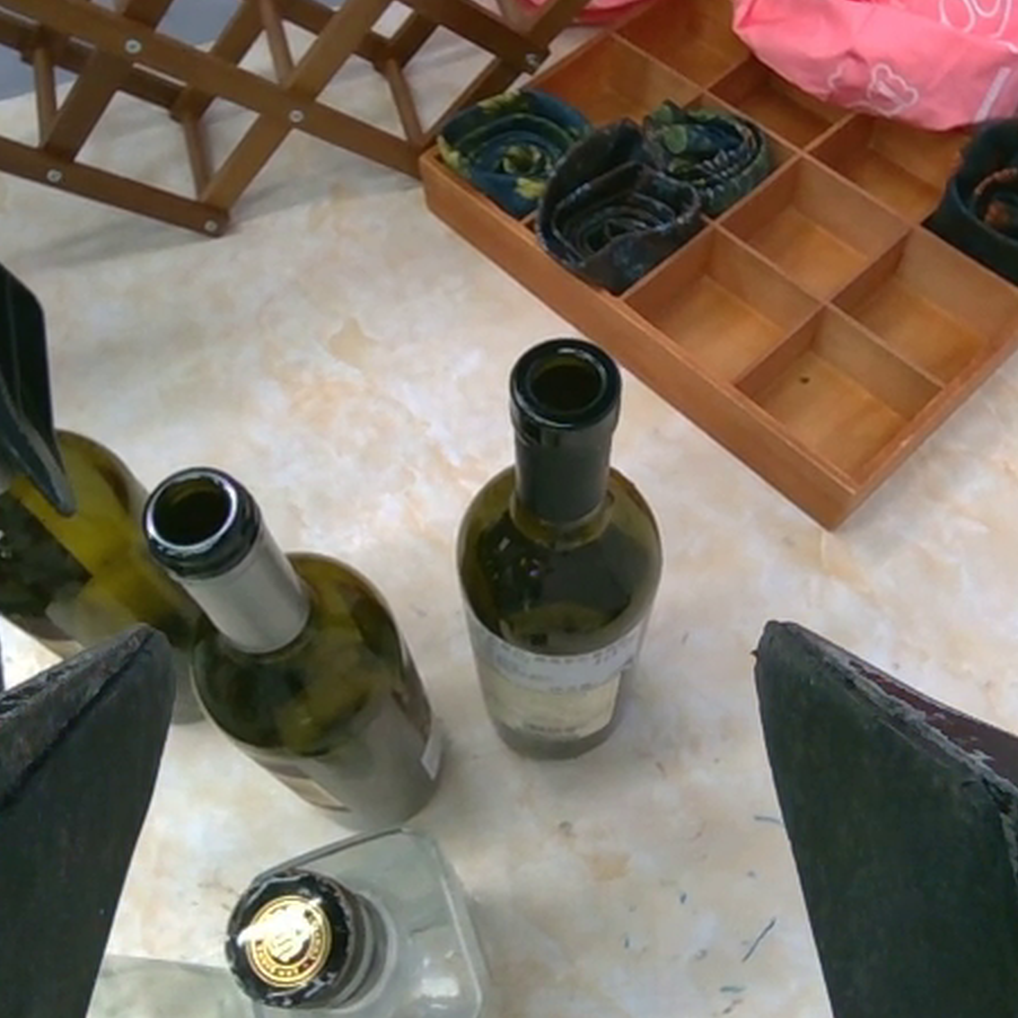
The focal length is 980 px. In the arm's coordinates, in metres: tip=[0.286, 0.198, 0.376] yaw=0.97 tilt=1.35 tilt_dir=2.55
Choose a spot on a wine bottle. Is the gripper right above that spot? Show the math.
Wine bottle: at (558, 542)
Going straight down, the gripper lands at: (492, 904)
Error right in the picture: about 0.024 m
Error up in the picture: about 0.088 m
Picture right, in the arm's axes = (cos(yaw), sin(yaw)) = (cos(0.97), sin(0.97)) = (0.565, 0.825)
Picture up, in the arm's axes = (-sin(yaw), cos(yaw)) = (-0.825, 0.565)
Move = error right * picture right + error up * picture up = 0.024 * (0.565, 0.825) + 0.088 * (-0.825, 0.565) = (-0.059, 0.070) m
New position = tip + move = (0.286, 0.198) + (-0.059, 0.070) = (0.227, 0.268) m
Length of the move = sqrt((-0.059)^2 + 0.070^2) = 0.092 m
Lined up (within 0.02 m)? 0.092 >= 0.02, so no
